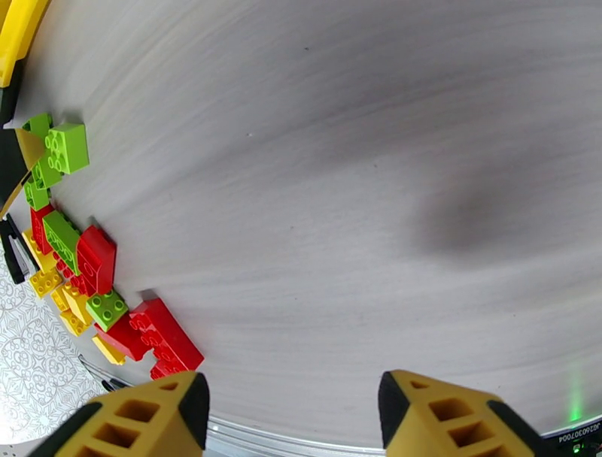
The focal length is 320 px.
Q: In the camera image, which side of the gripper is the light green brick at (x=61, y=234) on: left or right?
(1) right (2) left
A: 2
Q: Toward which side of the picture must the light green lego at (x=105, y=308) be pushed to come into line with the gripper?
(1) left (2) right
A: 2
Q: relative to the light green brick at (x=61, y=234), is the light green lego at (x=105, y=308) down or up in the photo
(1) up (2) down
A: 2
